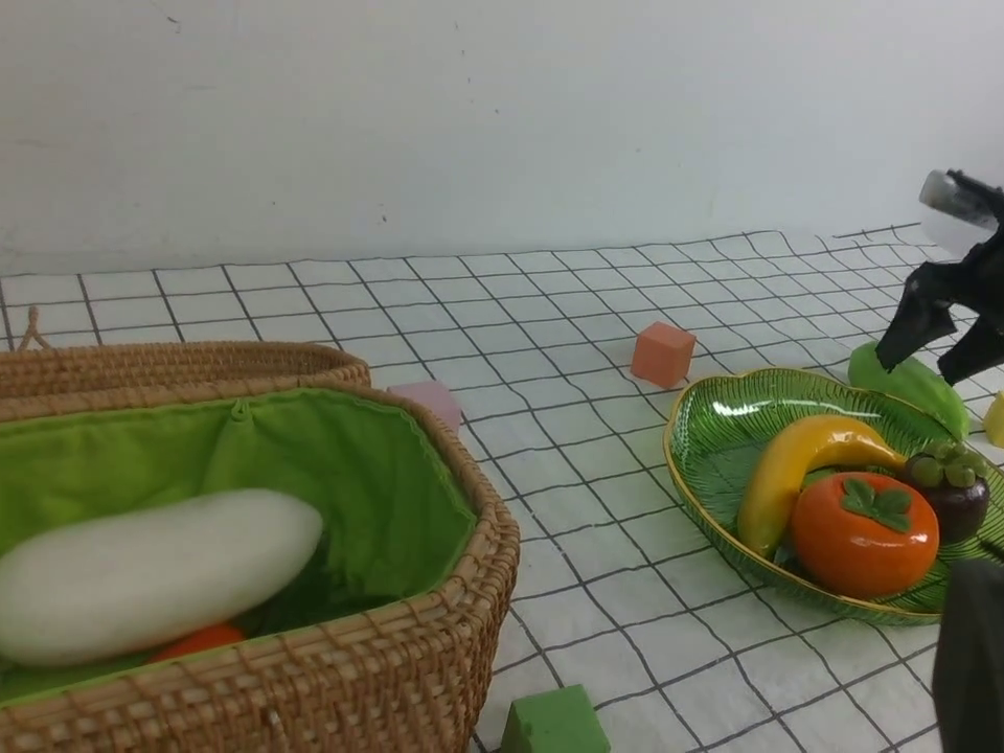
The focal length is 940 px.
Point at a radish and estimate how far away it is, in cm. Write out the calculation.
Pixel: (107, 587)
Edges: (135, 511), (167, 641)
Span in the image = √((167 - 135)² + (641 - 511)²) = 134 px
Real span ≈ 5.7 cm
Depth = focal length × real span / span in the image = 940 × 5.7 / 134 = 40.0 cm
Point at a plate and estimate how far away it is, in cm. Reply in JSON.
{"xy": [734, 409], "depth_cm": 71.4}
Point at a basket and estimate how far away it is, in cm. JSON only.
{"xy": [367, 681], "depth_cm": 31.6}
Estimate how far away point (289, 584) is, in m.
0.432
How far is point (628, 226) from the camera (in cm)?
100.6
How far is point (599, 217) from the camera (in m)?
0.979
